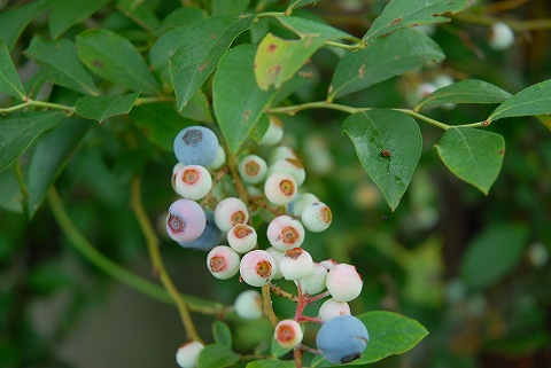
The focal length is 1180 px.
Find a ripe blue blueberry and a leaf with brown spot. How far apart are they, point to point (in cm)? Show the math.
Ripe blue blueberry: pixel (342, 339), depth ≈ 30.6 cm
Leaf with brown spot: pixel (282, 59), depth ≈ 29.1 cm
Gap across the image ≈ 7.3 cm
Depth gap = 30.6 - 29.1 = 1.5 cm
Distance = sqrt(gap across the image^2 + depth gap^2) = sqrt(7.3^2 + 1.5^2) = 7.5 cm
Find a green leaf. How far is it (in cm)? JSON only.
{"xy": [382, 61], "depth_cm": 37.6}
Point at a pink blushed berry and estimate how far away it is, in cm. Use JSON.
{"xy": [185, 220], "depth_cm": 33.1}
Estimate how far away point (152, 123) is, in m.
0.379
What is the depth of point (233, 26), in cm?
32.7
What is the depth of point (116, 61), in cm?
37.3
